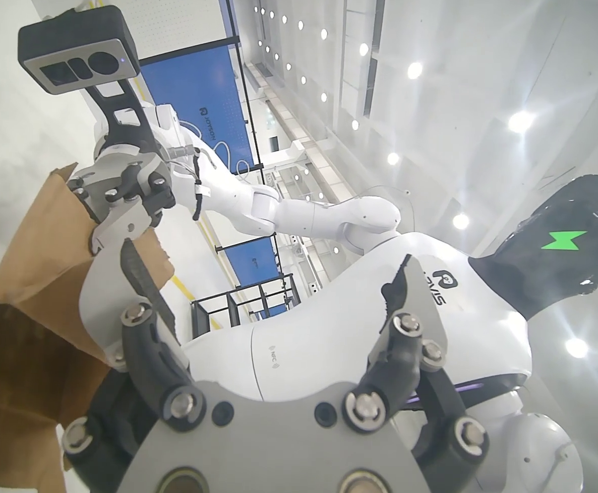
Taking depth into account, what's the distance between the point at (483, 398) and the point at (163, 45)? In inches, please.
124.2 inches

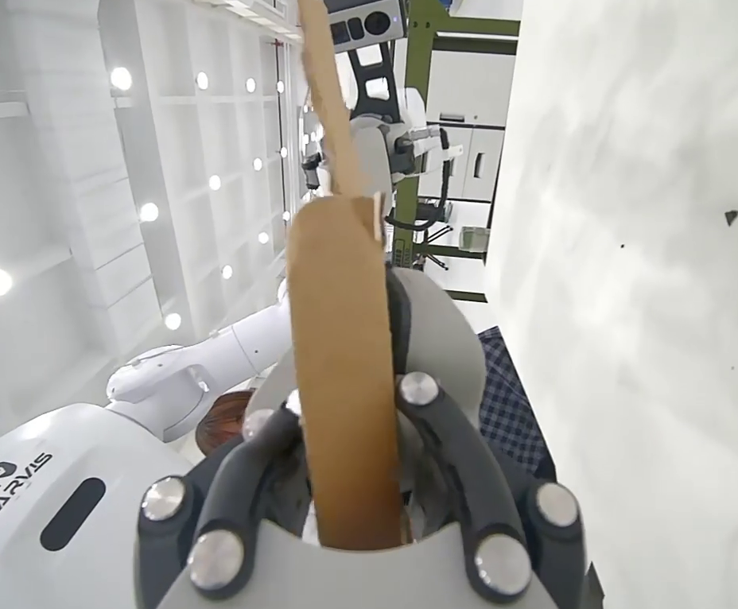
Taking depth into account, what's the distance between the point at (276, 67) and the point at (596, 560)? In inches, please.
293.9 inches

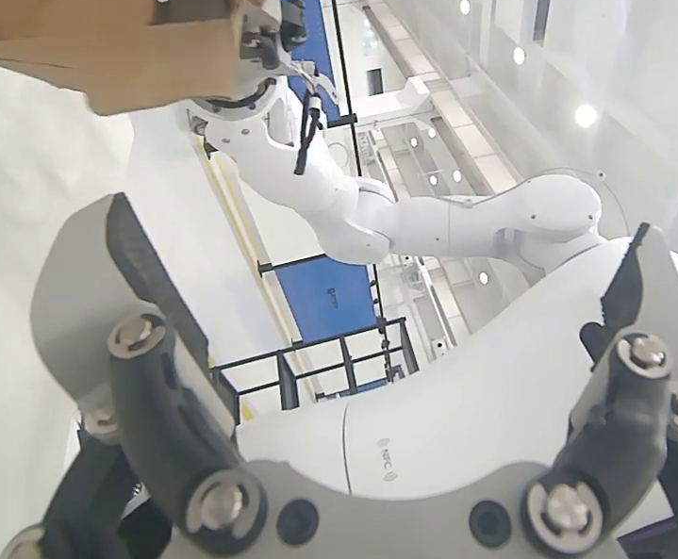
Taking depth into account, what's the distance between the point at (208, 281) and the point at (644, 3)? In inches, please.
176.0 inches

